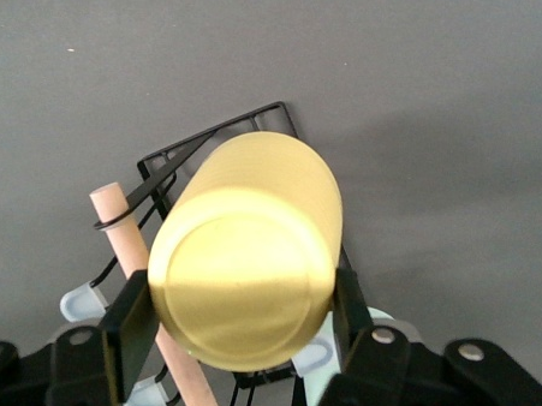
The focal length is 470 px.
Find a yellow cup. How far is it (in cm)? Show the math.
Pixel: (244, 254)
Edges: (173, 206), (330, 296)
Span in the image = sqrt((330 - 173)^2 + (296 - 206)^2) = 181 px
True span: about 5.5 cm
Depth = focal length * true span / span in the image = 470 * 5.5 / 181 = 14.3 cm
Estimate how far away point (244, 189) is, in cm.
14.1
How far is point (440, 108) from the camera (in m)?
0.353
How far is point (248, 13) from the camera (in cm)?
35.6
